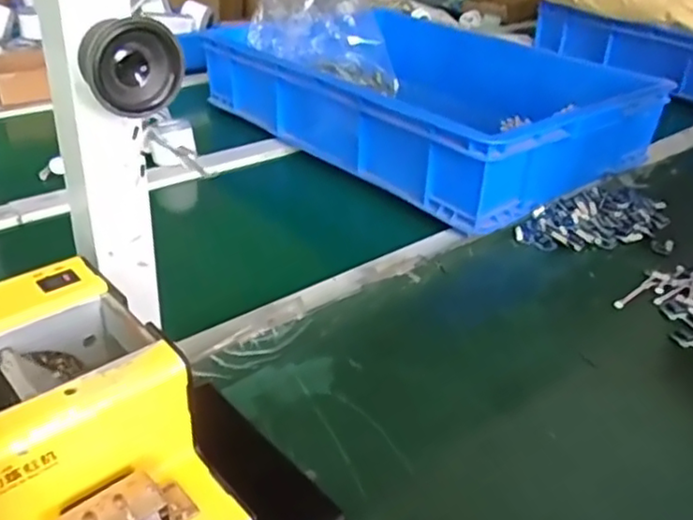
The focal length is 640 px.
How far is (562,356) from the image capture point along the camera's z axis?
0.572 m

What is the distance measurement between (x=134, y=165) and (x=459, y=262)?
0.369 meters

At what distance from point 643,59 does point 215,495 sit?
1266 millimetres

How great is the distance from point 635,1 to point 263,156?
82.1 cm

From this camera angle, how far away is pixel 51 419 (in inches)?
11.33

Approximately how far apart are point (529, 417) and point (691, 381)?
0.157 metres

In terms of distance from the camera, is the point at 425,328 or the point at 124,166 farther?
the point at 425,328

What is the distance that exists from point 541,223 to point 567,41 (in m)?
0.817

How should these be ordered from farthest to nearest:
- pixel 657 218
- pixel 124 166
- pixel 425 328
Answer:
pixel 657 218, pixel 425 328, pixel 124 166

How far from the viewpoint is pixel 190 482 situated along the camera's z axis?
1.105 ft

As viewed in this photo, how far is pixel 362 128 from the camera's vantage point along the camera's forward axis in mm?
799

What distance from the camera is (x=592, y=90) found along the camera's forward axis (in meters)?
0.932

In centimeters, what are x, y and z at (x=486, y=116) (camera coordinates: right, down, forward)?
(23.1, -23.7, 105.9)

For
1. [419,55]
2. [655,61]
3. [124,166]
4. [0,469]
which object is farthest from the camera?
[655,61]

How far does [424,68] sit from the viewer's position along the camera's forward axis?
1.120m

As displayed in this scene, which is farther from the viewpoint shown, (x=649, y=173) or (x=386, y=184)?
(x=649, y=173)

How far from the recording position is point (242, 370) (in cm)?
52.1

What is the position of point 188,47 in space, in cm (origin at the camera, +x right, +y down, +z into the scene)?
(-25.4, -34.3, 102.9)

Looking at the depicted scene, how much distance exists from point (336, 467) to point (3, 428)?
23.9 cm

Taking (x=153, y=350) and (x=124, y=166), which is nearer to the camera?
(x=153, y=350)

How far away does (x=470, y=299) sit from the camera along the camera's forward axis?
2.052ft

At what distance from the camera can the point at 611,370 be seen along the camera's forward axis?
55.9cm

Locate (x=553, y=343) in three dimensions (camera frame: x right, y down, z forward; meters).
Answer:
(0.187, 0.076, 0.581)
